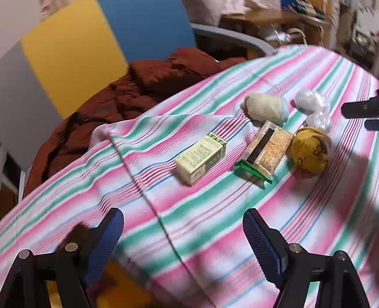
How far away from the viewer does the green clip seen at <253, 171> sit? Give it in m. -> 0.228 m from the camera.
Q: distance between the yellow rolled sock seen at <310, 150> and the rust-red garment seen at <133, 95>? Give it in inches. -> About 22.0 in apart.
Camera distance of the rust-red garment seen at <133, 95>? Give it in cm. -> Roughly 58.9 cm.
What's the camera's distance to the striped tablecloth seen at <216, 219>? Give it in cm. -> Depth: 21.1 cm.
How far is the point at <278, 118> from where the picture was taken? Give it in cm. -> 26.7 cm, roughly.
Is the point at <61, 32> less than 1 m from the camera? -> Yes.
